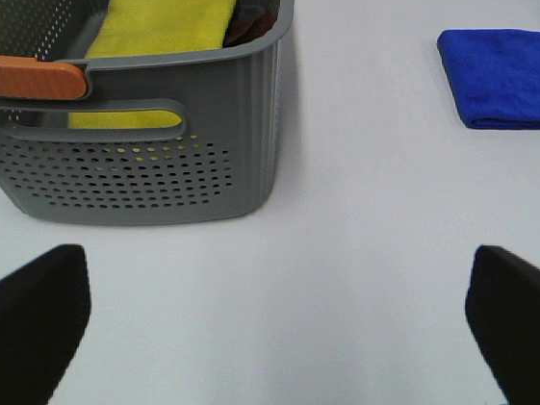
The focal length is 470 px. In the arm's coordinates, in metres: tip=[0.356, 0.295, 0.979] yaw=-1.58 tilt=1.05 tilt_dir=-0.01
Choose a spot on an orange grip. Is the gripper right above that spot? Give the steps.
Orange grip: pixel (28, 78)
Going straight down, the gripper lands: below the image
Offset right in the image ~ -0.132 m
Offset up in the image ~ 0.140 m
Image right, in the arm's axes = (cos(yaw), sin(yaw)) = (cos(-1.58), sin(-1.58)) = (-0.009, -1.000)
Image up, in the arm's axes = (-sin(yaw), cos(yaw)) = (1.000, -0.009)
Move = offset right * image right + offset up * image up = -0.132 * (-0.009, -1.000) + 0.140 * (1.000, -0.009) = (0.141, 0.131) m
New position = tip + move = (0.356, 0.295) + (0.141, 0.131) = (0.497, 0.426) m
Length of the move = sqrt(0.141**2 + 0.131**2) = 0.192 m
Lined up (within 0.02 m)? 0.192 >= 0.02, so no
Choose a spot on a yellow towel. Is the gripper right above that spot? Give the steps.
Yellow towel: pixel (163, 21)
Going straight down, the gripper lands: below the image
Offset right in the image ~ -0.124 m
Offset up in the image ~ 0.385 m
Image right, in the arm's axes = (cos(yaw), sin(yaw)) = (cos(-1.58), sin(-1.58)) = (-0.009, -1.000)
Image up, in the arm's axes = (-sin(yaw), cos(yaw)) = (1.000, -0.009)
Move = offset right * image right + offset up * image up = -0.124 * (-0.009, -1.000) + 0.385 * (1.000, -0.009) = (0.386, 0.121) m
New position = tip + move = (0.356, 0.295) + (0.386, 0.121) = (0.742, 0.416) m
Length of the move = sqrt(0.386**2 + 0.121**2) = 0.405 m
Lined up (within 0.02 m)? 0.405 >= 0.02, so no
